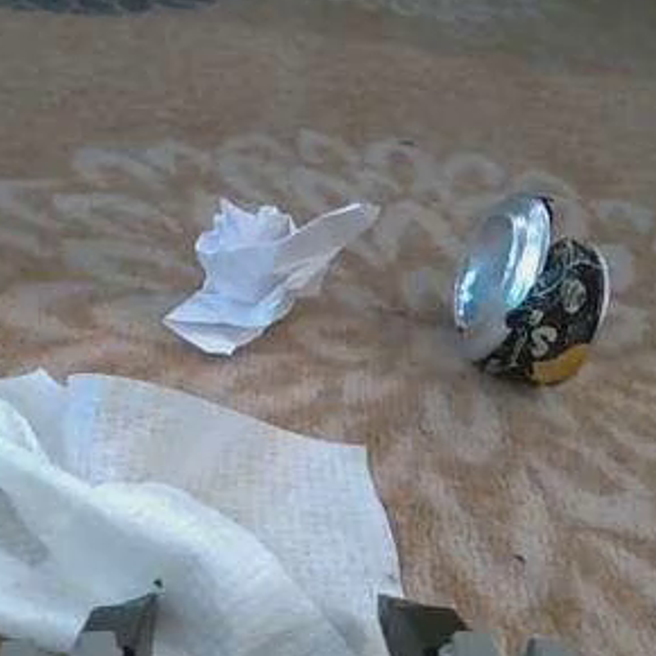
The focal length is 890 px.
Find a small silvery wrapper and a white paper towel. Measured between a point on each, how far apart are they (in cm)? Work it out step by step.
Small silvery wrapper: at (532, 290), depth ~ 31.1 cm
White paper towel: at (28, 501), depth ~ 23.5 cm
Offset across the image ~ 17.4 cm
Depth offset = 31.1 - 23.5 = 7.6 cm
Distance = sqrt(offset across the image**2 + depth offset**2) = sqrt(17.4**2 + 7.6**2) = 19.0 cm
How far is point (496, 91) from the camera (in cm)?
62.4
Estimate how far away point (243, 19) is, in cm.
69.0
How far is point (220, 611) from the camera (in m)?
0.20
